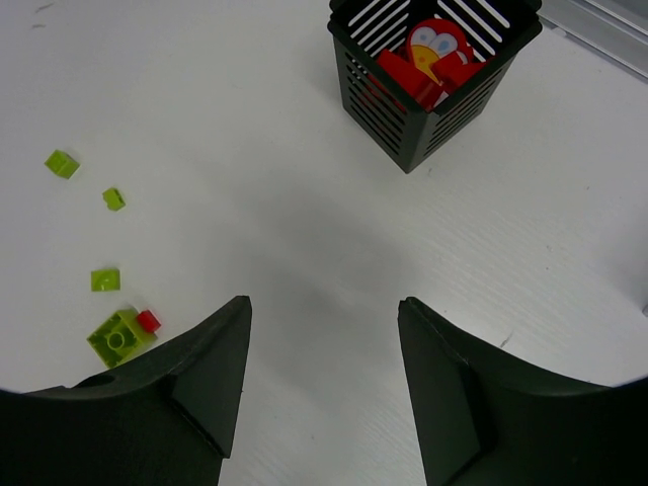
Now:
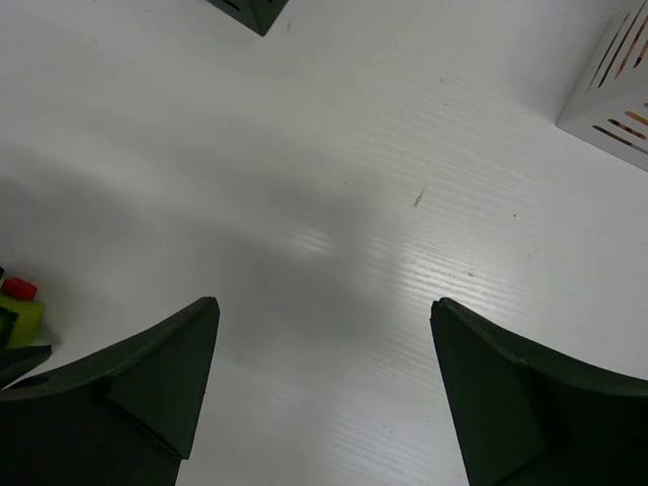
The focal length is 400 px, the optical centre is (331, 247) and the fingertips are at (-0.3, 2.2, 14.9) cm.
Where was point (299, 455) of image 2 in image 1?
out of view
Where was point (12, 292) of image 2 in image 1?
[143, 322]
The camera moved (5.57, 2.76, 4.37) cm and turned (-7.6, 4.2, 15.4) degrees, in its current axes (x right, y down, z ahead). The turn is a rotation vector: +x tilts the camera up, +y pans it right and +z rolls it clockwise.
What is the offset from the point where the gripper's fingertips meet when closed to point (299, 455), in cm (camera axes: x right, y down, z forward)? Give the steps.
In image 1: out of view, so can't triangulate
Estimated depth ≈ 25.8 cm
Right of the camera = (x - centre x) · depth / focal length = (299 - 331) · 25.8 / 400 = -2.1 cm
Down from the camera = (y - centre y) · depth / focal length = (455 - 247) · 25.8 / 400 = 13.4 cm
From the fingertips = (right, down, depth) - fingertips = (-2.1, 13.4, 25.8) - (-0.3, 2.2, 14.9) = (-1.8, 11.2, 10.9) cm
Would the fingertips close on that exact spot? no
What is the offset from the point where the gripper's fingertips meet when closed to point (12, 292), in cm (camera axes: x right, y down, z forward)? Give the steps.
In image 1: (143, 322)
Lens distortion: small
Without the rotation = (143, 322) rotated by (7.6, -4.2, -15.4) degrees = (132, 322)
Disparity in x = 132 - 12 = 120 px
Pixels from centre = 132 - 331 = -199 px
Depth = (focal length · move right - pixels from centre · move ahead) / disparity = (400 · 5.57 - (-199) · 4.37) / 120 = (2228 - (-869.63)) / 120 = 3097.63 / 120 = 25.8 cm
Right of the camera ≈ -20.9 cm
Down from the camera ≈ 2.9 cm
From the fingertips = (right, down, depth) - fingertips = (-20.9, 2.9, 25.8) - (-0.3, 2.2, 14.9) = (-20.6, 0.7, 10.9) cm
Would the fingertips close on that exact spot? no
